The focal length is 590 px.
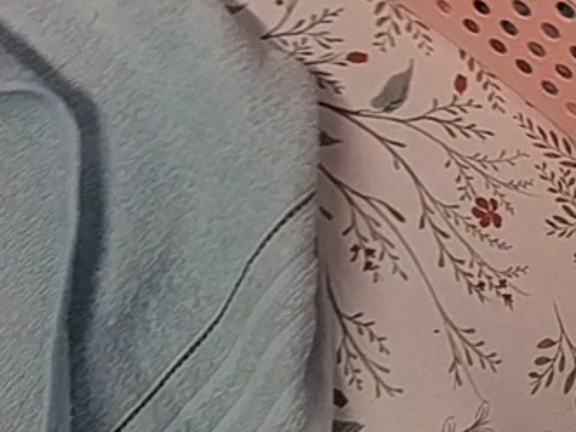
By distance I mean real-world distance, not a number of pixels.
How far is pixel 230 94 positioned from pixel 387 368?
13.2 cm

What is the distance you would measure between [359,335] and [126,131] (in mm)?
132

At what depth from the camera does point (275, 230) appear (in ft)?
0.747

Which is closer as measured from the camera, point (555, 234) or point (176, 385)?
point (176, 385)

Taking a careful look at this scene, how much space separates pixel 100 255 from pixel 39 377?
0.186 ft

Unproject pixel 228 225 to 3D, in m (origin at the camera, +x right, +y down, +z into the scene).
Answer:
(-0.024, 0.004, 0.241)

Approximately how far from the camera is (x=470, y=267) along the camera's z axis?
24.3 centimetres

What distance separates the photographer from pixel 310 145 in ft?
0.756

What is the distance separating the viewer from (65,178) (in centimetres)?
24.5

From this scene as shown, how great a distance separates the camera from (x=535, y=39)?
22.6 cm

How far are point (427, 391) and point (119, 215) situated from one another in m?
0.146

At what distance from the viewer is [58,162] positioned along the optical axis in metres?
0.247

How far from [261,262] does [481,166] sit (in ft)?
0.355

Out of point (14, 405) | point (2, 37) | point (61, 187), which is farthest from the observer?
point (2, 37)

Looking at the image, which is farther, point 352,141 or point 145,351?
point 352,141

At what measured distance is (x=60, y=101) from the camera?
25.4cm

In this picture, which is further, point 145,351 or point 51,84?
point 51,84

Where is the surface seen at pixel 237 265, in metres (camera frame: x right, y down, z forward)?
(-0.020, 0.020, 0.237)

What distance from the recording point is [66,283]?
0.749ft

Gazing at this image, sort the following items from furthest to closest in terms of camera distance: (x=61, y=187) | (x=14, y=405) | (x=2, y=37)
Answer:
(x=2, y=37) > (x=61, y=187) > (x=14, y=405)

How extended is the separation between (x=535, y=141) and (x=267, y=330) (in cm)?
15.2

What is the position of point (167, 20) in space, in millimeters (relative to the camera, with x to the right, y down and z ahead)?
(-56, -93, 267)

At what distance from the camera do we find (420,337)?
0.233m
